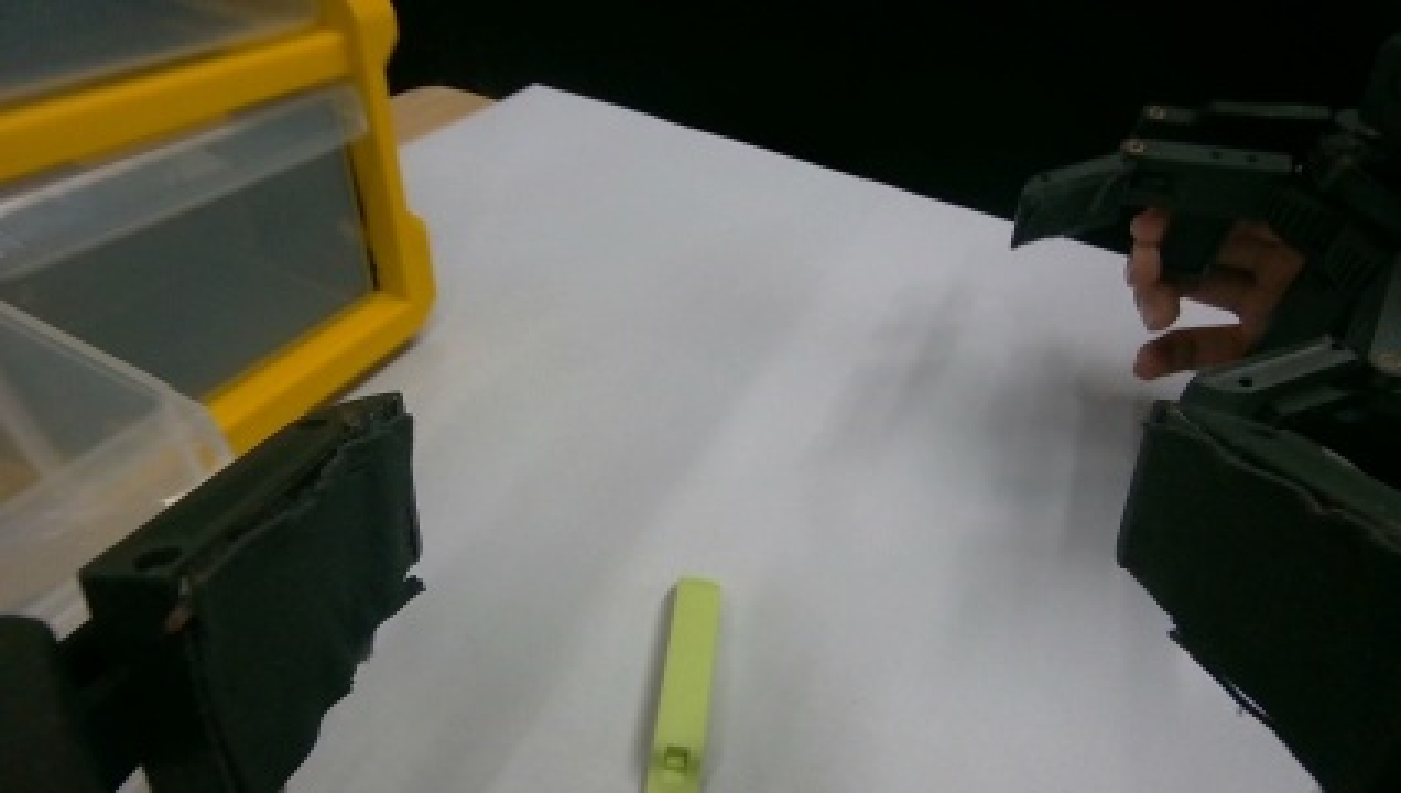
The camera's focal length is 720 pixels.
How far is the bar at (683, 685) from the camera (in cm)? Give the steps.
True size ≈ 1.4 cm
Opposite edges: (659, 682), (711, 689)
Size in pixels = √((711 - 659)² + (689 - 682)²) = 52 px
Distance from the camera = focal length × true size / size in pixels = 720 × 1.4 / 52 = 19.4 cm
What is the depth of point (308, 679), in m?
0.070
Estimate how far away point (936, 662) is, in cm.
21.4
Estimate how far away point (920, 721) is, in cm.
19.9
